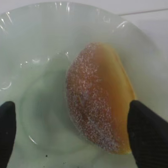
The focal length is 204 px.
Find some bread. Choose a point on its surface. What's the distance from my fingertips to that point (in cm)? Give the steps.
Where the fingertips would meet: at (72, 115), depth: about 12.0 cm
Bread: at (99, 95), depth: about 17.0 cm
Forward = object depth - fingertip depth = 17.0 - 12.0 = 5.0 cm
Right of the fingertips: about 2.3 cm
Down from the fingertips: about -0.3 cm
Total distance = sqrt(forward^2 + right^2 + down^2) = sqrt(5.0^2 + 2.3^2 + (-0.3)^2) = 5.5 cm
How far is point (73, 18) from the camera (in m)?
0.228
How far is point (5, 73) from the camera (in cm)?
22.4
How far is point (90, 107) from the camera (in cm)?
16.8
